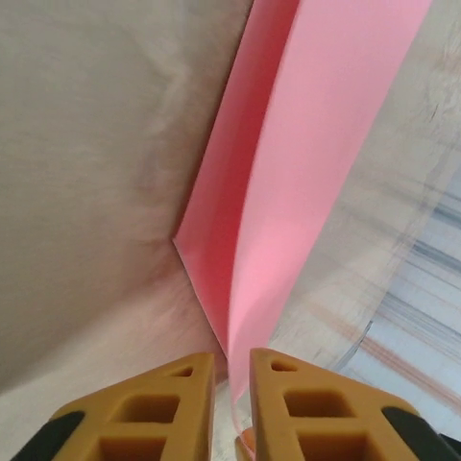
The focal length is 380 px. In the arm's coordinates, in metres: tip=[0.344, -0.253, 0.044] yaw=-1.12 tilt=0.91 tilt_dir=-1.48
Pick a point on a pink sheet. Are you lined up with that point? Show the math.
Pink sheet: pixel (306, 144)
Where the gripper would land if it went straight down: (155, 306)
Offset right in the picture ≈ 0.065 m
Offset up in the picture ≈ 0.026 m
Picture right, in the arm's axes = (cos(yaw), sin(yaw)) = (cos(-1.12), sin(-1.12)) = (0.436, -0.900)
Picture up, in the arm's axes = (-sin(yaw), cos(yaw)) = (0.900, 0.436)
Move = offset right × picture right + offset up × picture up = 0.065 × (0.436, -0.900) + 0.026 × (0.900, 0.436) = (0.052, -0.047) m
New position = tip + move = (0.344, -0.253) + (0.052, -0.047) = (0.396, -0.300) m
Distance to move = √(0.052² + (-0.047)²) = 0.070 m
Lined up (within 0.02 m)? 0.070 ≥ 0.02, so no
